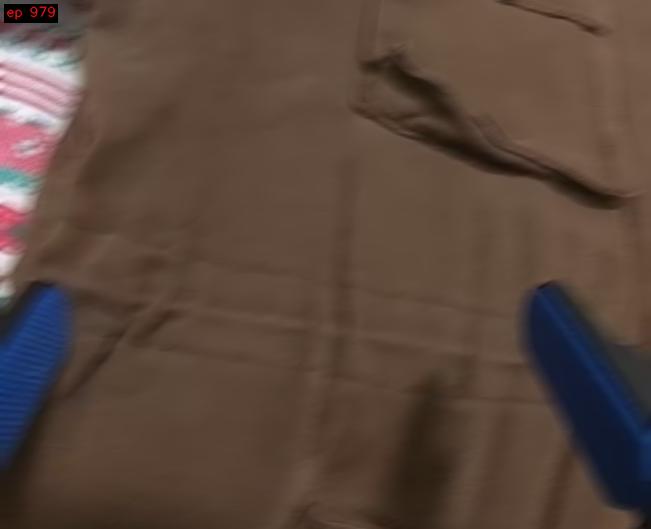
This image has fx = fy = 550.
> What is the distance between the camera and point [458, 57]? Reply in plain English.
The depth of point [458, 57] is 170mm.
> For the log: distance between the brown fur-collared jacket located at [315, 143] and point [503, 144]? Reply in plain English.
In the real scene, the brown fur-collared jacket located at [315, 143] and point [503, 144] are separated by 62mm, point to point.
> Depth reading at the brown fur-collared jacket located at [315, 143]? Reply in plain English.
The distance between the lens and the brown fur-collared jacket located at [315, 143] is 149mm.
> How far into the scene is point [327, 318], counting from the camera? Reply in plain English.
Point [327, 318] appears at a camera distance of 134mm.
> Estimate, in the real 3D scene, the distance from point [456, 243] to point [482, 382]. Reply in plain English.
As the crow flies, point [456, 243] to point [482, 382] is 40mm.
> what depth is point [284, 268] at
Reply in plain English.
Looking through the camera, point [284, 268] is about 134mm away.
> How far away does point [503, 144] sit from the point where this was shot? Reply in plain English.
Looking through the camera, point [503, 144] is about 165mm away.
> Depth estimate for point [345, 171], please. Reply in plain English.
The camera is separated from point [345, 171] by 150mm.
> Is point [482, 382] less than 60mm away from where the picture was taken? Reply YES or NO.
NO.
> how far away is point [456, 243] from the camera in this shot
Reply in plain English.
The distance between the lens and point [456, 243] is 154mm.
